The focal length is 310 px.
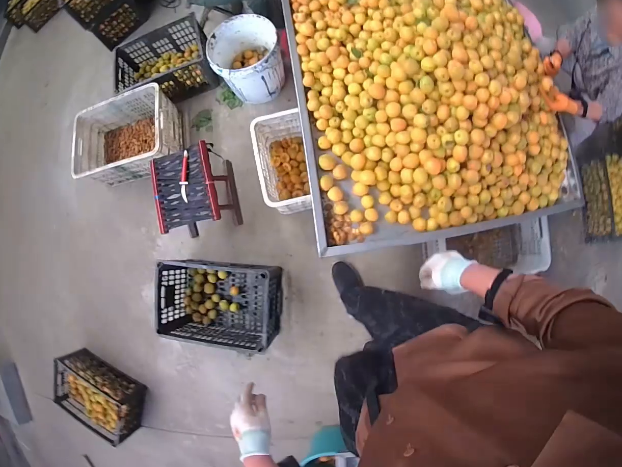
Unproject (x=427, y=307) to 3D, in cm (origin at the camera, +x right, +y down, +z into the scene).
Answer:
(25.2, 16.4, 63.2)

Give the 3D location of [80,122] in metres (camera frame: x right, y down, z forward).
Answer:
(-1.100, -0.499, 1.126)

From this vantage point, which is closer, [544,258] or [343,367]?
[343,367]

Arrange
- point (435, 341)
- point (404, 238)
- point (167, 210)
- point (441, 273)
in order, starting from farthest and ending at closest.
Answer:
point (167, 210), point (404, 238), point (441, 273), point (435, 341)

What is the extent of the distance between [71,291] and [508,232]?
7.212 ft

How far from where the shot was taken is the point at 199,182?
109.6 cm

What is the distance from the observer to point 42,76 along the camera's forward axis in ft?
3.901

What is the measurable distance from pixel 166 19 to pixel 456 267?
62.12 inches

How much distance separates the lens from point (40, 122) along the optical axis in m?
1.279

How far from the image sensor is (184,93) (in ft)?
4.356

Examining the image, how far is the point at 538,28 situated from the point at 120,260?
2700 millimetres

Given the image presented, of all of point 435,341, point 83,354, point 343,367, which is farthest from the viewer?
point 83,354

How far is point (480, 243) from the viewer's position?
1.236 meters

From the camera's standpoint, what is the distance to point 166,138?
120.1cm

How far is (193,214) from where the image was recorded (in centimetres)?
109.3

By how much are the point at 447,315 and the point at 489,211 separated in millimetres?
468

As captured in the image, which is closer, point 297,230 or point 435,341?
point 435,341

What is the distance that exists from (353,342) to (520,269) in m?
0.809

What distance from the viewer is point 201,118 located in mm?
1369

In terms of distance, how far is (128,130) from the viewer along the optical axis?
1.346 metres

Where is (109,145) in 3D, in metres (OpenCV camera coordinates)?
(-1.049, -0.435, 1.341)

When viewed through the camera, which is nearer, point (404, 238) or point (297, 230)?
point (404, 238)

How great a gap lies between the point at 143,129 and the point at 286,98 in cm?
74.0
